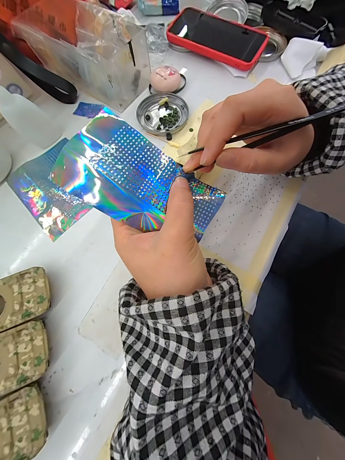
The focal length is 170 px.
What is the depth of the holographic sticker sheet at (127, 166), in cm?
14.1
